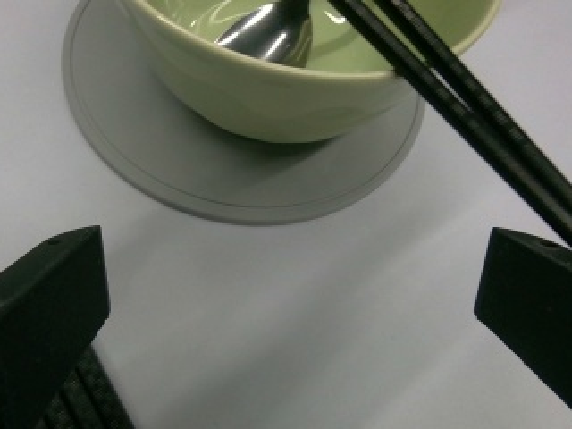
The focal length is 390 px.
As seen in the photo, which lies farther from the camera: the spot at (451, 252) or the spot at (113, 211)?

spot at (451, 252)

Which one is deeper in the image, the spot at (294, 292) or the spot at (467, 179)?

spot at (467, 179)

From where this photo was taken, how far away is the spot at (269, 272)? I need it in centimeters.

14.3

Depth estimate for the spot at (186, 204), please. I need it in centimeters.

14.3

how far away is the spot at (451, 252) from the spot at (294, 292)
I need it in centimeters.

6.7

Estimate the camera's range to the spot at (401, 333). I need it in centimeters.

14.4

How long would a straight line from the spot at (467, 179) to the spot at (186, 204) be? I need it in centimeters.

12.2

